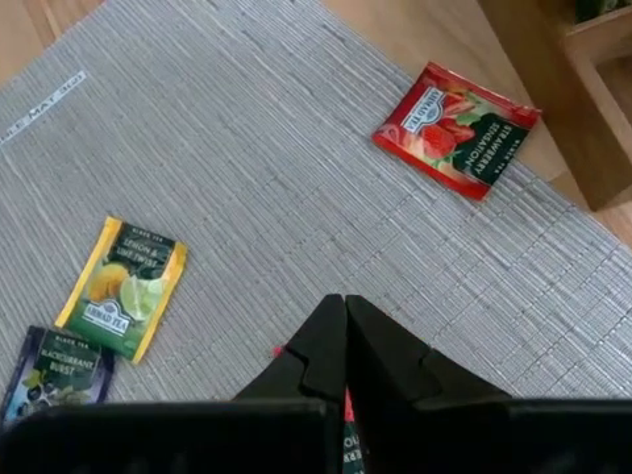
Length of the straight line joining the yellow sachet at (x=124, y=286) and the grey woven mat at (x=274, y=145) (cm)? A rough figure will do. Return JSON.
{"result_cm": 13}
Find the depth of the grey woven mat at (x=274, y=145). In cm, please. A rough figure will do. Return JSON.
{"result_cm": 27}
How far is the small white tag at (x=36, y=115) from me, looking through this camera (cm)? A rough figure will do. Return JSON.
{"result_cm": 32}
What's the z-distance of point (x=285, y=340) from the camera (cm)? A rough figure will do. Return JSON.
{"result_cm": 24}
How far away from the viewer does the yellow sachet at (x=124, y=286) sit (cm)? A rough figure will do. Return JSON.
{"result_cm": 26}
